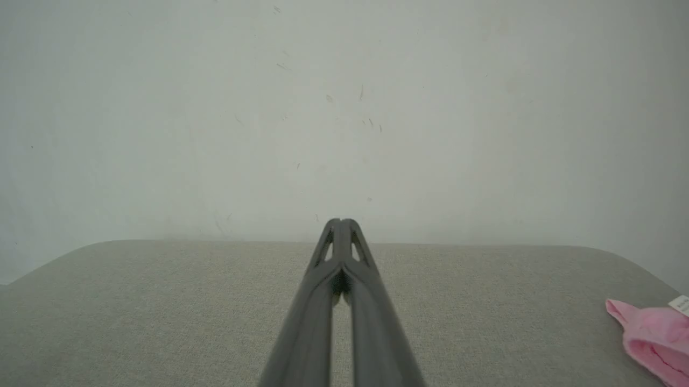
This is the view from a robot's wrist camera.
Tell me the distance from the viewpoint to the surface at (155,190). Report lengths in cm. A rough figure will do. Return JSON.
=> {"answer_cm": 67}
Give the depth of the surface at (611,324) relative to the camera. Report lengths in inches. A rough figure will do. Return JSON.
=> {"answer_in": 11}
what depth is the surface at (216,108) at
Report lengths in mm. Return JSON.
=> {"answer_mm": 562}
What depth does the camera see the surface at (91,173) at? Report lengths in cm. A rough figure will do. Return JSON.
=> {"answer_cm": 69}
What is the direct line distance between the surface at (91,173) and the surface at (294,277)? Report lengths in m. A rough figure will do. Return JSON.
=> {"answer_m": 0.69}
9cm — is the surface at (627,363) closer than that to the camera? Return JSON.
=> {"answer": false}
